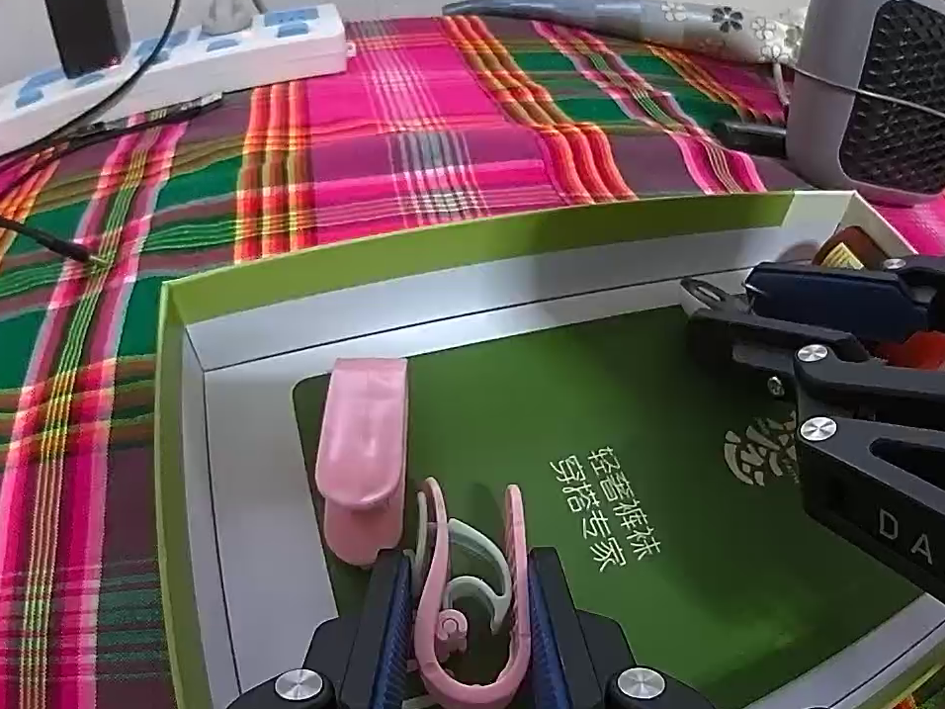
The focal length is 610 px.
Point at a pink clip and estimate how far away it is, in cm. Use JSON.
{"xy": [361, 463], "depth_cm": 12.0}
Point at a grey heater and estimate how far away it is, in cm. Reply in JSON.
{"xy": [894, 61], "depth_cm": 18.6}
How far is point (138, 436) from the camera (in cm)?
15.1
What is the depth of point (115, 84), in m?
0.262
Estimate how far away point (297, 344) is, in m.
0.167
